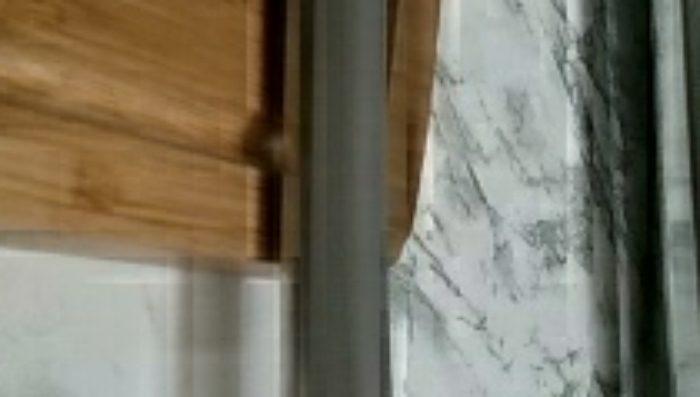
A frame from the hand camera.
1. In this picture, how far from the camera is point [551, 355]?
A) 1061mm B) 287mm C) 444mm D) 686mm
B) 287mm
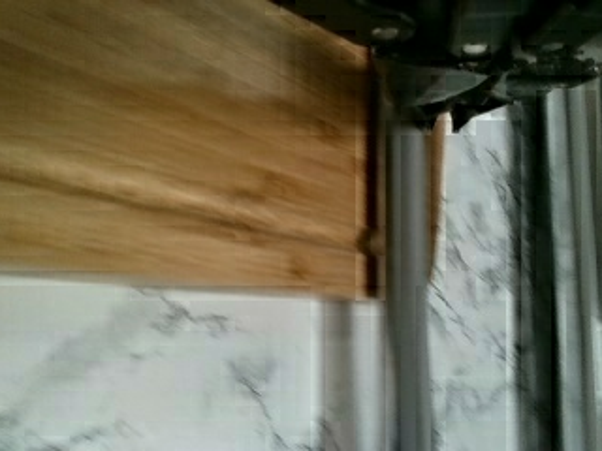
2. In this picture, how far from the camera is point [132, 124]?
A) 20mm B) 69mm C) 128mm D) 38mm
C) 128mm
